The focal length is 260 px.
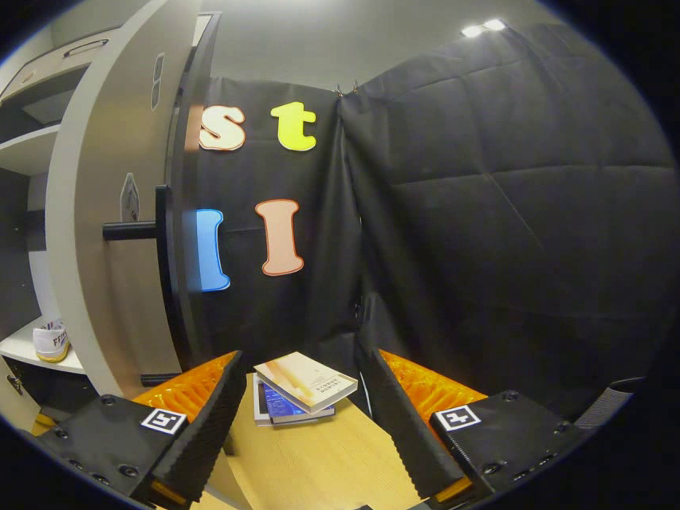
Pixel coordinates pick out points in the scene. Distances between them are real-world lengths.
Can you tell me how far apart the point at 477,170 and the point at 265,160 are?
31.74 inches

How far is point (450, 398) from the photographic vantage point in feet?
0.288

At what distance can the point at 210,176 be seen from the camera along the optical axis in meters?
0.819

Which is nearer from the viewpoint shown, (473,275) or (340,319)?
(473,275)

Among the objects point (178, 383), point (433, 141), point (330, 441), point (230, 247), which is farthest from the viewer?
point (230, 247)

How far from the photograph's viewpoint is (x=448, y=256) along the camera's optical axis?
70.3 cm

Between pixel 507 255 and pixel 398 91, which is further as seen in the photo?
pixel 398 91

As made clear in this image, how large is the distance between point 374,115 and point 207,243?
2.897ft

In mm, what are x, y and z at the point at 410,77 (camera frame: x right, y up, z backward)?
(299, 746, -716)

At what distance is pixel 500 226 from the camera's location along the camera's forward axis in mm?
546

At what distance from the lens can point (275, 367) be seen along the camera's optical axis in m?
0.729

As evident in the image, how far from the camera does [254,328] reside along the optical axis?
958mm

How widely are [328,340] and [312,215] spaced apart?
656 mm

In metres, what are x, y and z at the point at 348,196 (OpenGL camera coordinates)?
(0.044, 0.298, -1.123)

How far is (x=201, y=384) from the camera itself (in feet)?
0.315

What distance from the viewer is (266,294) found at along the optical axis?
0.989 meters

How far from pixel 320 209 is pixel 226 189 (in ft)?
1.416

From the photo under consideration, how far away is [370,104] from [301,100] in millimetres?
372

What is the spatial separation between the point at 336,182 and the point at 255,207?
40.7 cm

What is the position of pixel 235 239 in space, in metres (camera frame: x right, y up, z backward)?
(-0.389, 0.065, -0.895)

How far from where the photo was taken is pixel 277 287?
1018mm

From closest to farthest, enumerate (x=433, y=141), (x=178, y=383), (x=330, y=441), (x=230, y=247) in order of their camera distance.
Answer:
(x=178, y=383) → (x=330, y=441) → (x=433, y=141) → (x=230, y=247)
